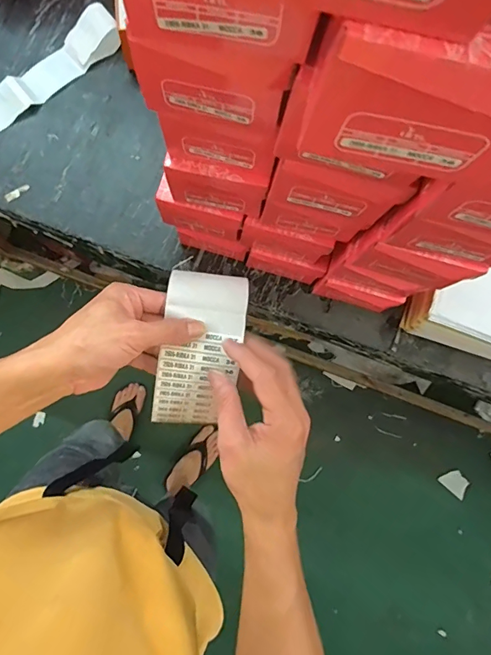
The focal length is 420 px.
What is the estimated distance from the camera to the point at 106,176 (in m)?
0.76

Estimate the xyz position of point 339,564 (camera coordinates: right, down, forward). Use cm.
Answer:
(30.6, 78.2, 146.8)

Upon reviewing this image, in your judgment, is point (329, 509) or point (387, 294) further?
point (329, 509)

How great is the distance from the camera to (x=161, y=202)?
1.859 ft

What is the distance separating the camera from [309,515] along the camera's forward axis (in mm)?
1501

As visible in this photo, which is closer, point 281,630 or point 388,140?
point 388,140

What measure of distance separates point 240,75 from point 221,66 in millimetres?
15

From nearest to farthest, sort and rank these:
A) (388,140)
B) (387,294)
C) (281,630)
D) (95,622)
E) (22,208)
(388,140) → (95,622) → (281,630) → (387,294) → (22,208)

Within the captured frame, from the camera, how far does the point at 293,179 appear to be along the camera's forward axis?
40.9cm

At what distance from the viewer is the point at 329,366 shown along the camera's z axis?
1.32m

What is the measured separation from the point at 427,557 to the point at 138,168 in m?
1.45

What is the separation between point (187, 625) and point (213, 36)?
0.50m

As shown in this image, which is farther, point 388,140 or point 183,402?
point 183,402

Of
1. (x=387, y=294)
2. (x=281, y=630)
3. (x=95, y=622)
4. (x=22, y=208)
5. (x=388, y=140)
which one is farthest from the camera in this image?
(x=22, y=208)

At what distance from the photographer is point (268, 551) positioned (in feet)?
1.14

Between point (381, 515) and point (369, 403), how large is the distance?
0.37 m

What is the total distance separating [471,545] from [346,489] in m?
0.39

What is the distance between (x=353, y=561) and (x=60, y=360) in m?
1.46

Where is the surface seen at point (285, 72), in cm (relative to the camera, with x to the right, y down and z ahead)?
(2.7, -17.9, 29.1)

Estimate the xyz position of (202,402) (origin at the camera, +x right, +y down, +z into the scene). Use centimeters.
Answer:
(-4.2, 7.0, 40.2)

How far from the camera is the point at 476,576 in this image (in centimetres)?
139.4

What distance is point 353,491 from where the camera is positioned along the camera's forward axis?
1503mm

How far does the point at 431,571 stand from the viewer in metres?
1.42
